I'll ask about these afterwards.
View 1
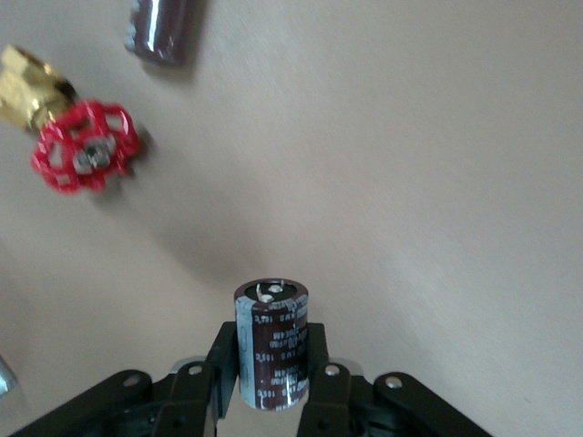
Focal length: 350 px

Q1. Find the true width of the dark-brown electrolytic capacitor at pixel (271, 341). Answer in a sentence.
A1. I'd estimate 2.7 centimetres.

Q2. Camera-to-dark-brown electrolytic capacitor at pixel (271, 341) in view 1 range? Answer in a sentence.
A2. That's 13.3 centimetres.

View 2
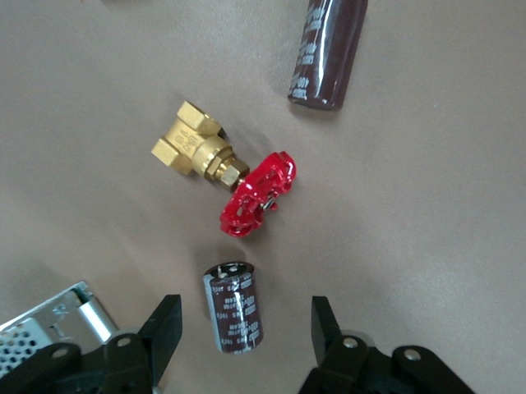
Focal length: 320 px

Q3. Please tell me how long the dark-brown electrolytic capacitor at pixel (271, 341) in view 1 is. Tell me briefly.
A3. Roughly 5.2 centimetres at its longest.

